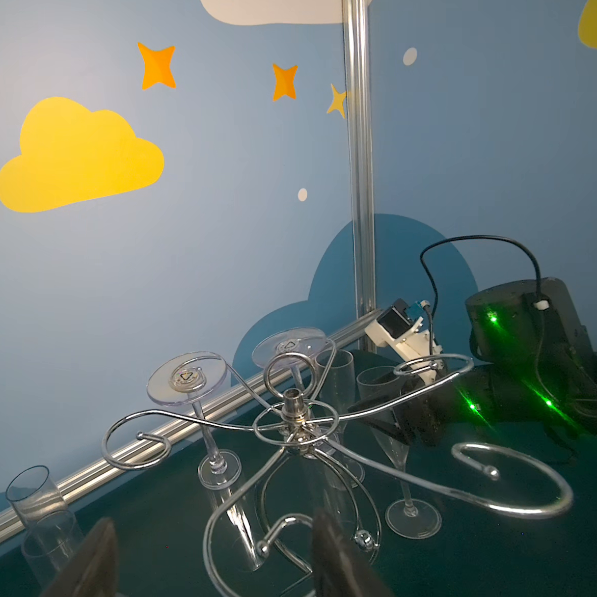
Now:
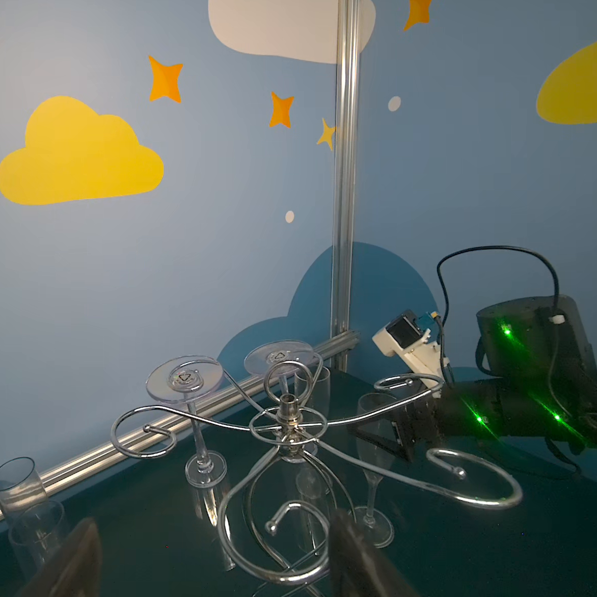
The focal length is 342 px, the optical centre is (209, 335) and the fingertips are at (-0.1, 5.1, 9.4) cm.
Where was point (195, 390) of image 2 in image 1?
[197, 389]
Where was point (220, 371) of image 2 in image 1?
[222, 366]
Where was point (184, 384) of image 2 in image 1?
[186, 384]
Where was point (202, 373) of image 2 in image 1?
[205, 370]
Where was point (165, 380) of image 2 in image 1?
[167, 381]
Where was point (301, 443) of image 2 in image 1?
[309, 442]
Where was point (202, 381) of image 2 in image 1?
[205, 379]
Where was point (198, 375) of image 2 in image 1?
[201, 372]
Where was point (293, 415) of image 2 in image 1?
[299, 411]
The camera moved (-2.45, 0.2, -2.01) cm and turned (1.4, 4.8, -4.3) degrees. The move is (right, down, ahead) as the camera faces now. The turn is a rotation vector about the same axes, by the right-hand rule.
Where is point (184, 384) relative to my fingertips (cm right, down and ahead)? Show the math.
In image 1: (186, 384)
Lens distortion: small
Without the rotation = (186, 384) rotated by (-1.4, -4.8, 4.3) degrees = (153, 390)
Parallax in x = 153 - 184 = -31 px
Pixels from centre = 153 - 209 = -56 px
Depth = (focal length * move right - pixels from centre * move ahead) / parallax = (342 * (-2.45) - (-56) * (-2.01)) / (-31) = (-837.9 - 112.56) / (-31) = -950.46 / (-31) = 30.7 cm
Right of the camera ≈ -2.2 cm
Down from the camera ≈ 4.1 cm
Offset = (right, down, depth) - fingertips = (-2.2, 4.1, 30.7) - (-0.1, 5.1, 9.4) = (-2.1, -1.0, 21.3) cm
Between the fingers? no
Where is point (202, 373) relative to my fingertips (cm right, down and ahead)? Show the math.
In image 1: (205, 370)
Lens distortion: small
Without the rotation = (205, 370) rotated by (-1.4, -4.8, 4.3) degrees = (173, 377)
Parallax in x = 173 - 202 = -29 px
Pixels from centre = 173 - 209 = -36 px
Depth = (focal length * move right - pixels from centre * move ahead) / parallax = (342 * (-2.45) - (-36) * (-2.01)) / (-29) = (-837.9 - 72.36) / (-29) = -910.26 / (-29) = 31.4 cm
Right of the camera ≈ -0.6 cm
Down from the camera ≈ 3.2 cm
Offset = (right, down, depth) - fingertips = (-0.6, 3.2, 31.4) - (-0.1, 5.1, 9.4) = (-0.5, -1.9, 22.0) cm
Between the fingers? no
